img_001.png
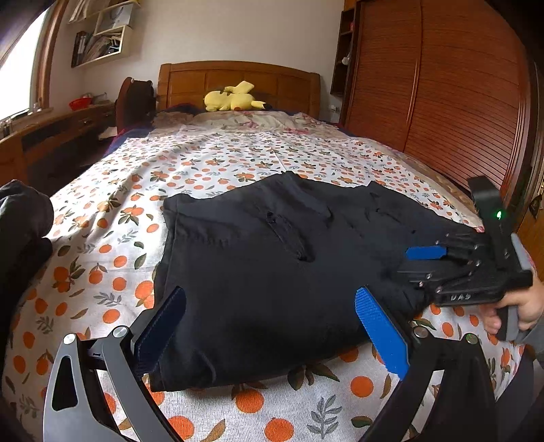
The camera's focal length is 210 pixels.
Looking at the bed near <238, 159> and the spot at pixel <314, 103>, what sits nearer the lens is the bed near <238, 159>.
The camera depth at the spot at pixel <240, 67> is 143 cm.
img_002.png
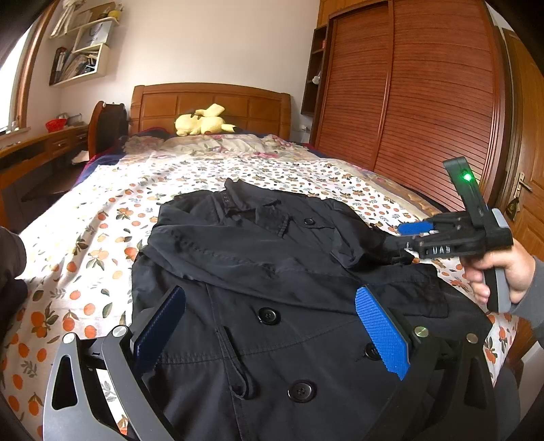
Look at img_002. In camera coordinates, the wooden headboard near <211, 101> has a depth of 153 cm.
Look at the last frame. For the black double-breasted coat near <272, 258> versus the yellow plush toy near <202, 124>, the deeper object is the yellow plush toy.
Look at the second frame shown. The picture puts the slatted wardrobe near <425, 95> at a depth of 69 cm.
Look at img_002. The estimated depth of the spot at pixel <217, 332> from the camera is 20 cm.
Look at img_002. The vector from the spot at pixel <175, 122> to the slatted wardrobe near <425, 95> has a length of 170 cm.
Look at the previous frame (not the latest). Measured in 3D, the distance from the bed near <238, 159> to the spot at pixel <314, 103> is 161 cm.
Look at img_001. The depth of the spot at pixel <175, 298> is 9 cm.
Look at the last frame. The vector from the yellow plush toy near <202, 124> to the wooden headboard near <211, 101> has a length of 31 cm.
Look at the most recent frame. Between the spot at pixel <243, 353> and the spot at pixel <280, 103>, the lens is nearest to the spot at pixel <243, 353>.
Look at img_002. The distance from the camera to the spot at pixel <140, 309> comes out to 19 cm.
